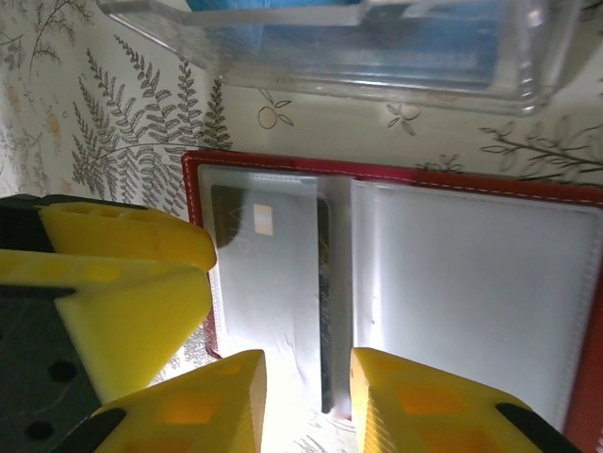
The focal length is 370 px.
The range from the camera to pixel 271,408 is 7.2 in.
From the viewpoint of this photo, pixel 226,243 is 5.9 in away.
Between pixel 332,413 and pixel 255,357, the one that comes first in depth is pixel 255,357.
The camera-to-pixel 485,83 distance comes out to 3.5 in.
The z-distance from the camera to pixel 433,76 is 3.8 in.
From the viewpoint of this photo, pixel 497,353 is 3.9 in away.
